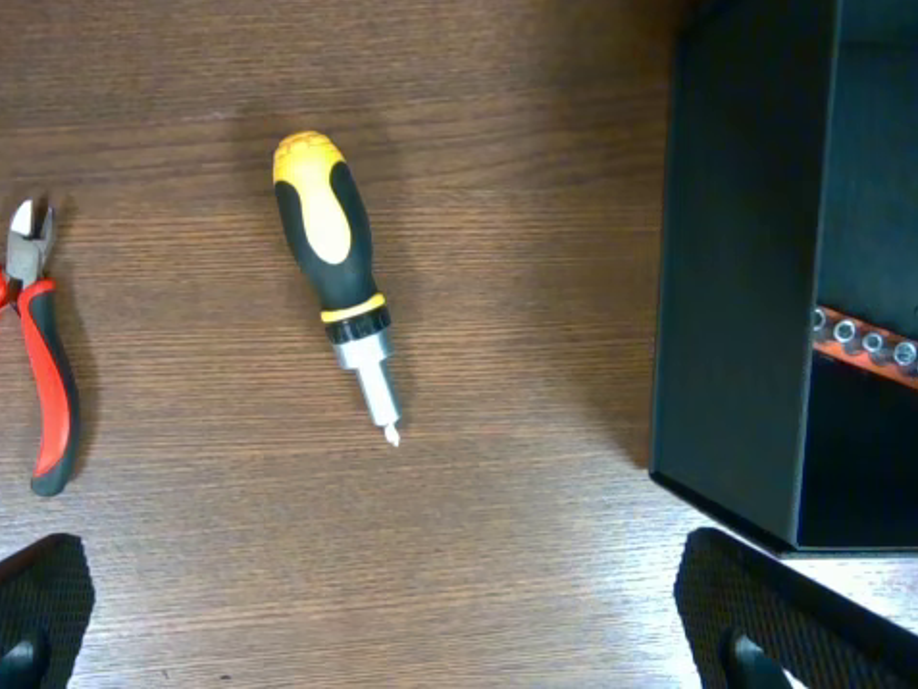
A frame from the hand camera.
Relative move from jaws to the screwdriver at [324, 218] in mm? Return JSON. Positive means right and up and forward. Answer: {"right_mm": -22, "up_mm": 17, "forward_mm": 140}
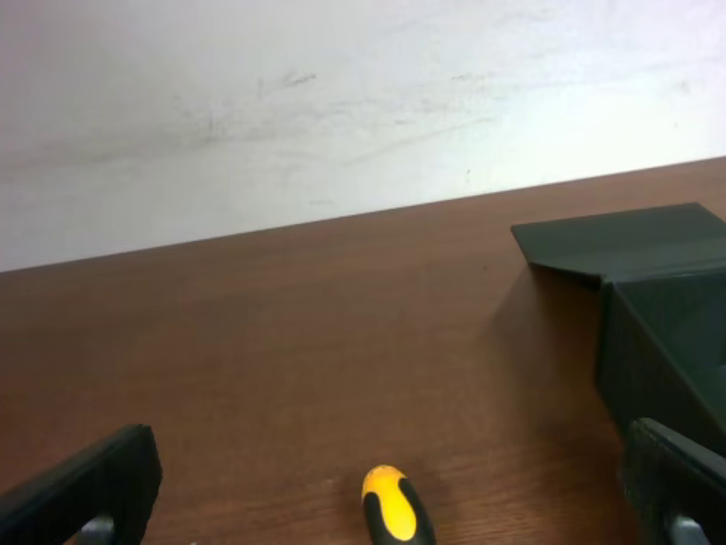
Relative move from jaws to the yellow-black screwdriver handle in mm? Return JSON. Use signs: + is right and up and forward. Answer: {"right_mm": 2, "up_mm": -136, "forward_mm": 87}
